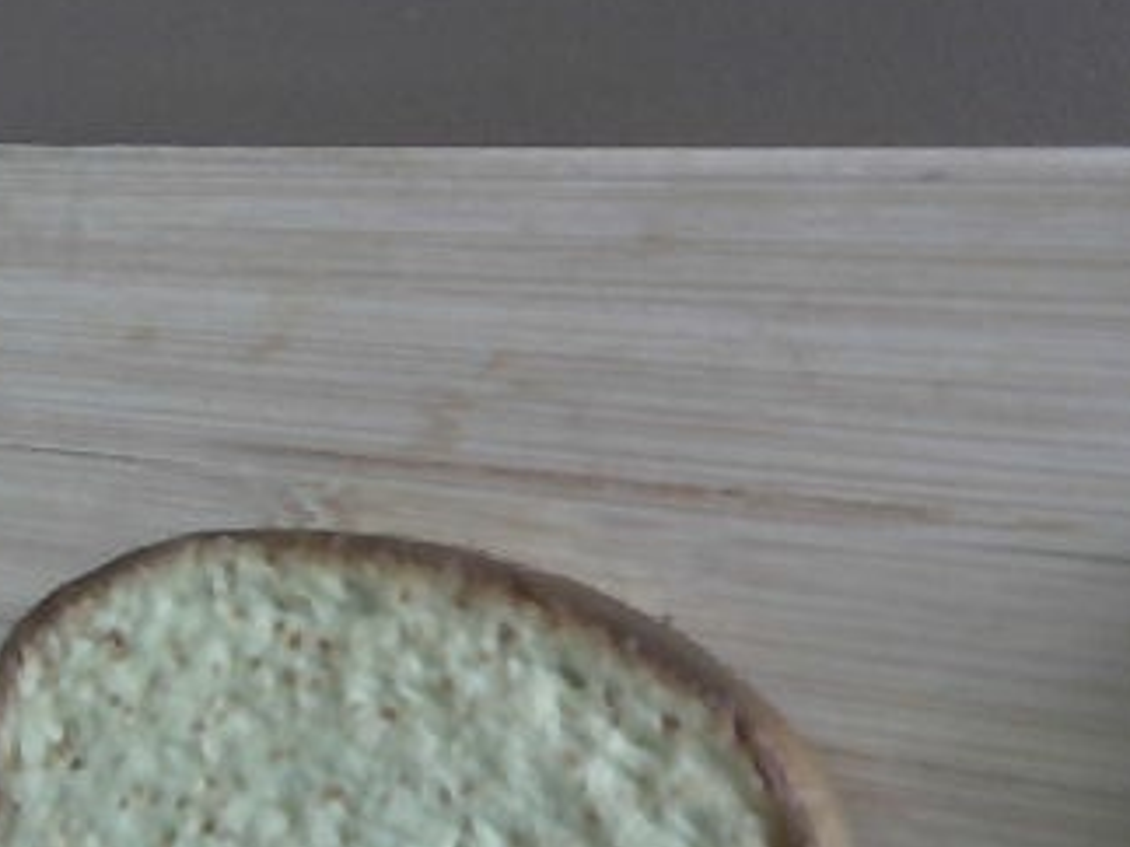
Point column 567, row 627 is 0.044m above the table.
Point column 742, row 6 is 0.000m above the table.
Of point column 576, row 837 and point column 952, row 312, point column 576, row 837 is higher.
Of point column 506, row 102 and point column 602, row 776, point column 602, row 776 is higher.
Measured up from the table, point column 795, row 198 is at 0.017m.
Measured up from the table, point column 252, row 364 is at 0.017m.
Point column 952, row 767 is 0.018m above the table.
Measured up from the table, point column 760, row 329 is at 0.017m.
